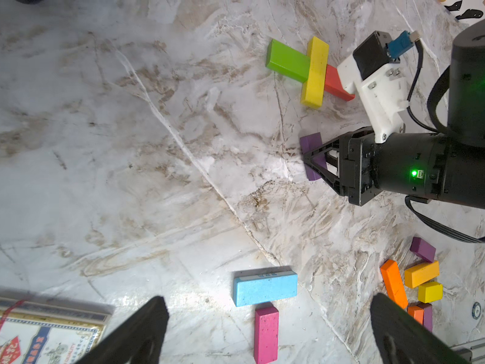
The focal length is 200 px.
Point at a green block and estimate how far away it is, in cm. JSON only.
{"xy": [287, 61], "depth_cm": 27.3}
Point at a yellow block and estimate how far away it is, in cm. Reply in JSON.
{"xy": [318, 48], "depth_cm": 29.4}
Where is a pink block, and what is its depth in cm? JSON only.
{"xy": [265, 315], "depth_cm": 25.9}
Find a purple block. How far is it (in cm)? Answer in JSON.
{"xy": [421, 248], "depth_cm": 39.7}
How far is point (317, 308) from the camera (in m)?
0.31
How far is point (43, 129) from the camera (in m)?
0.18
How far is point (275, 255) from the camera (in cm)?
28.2
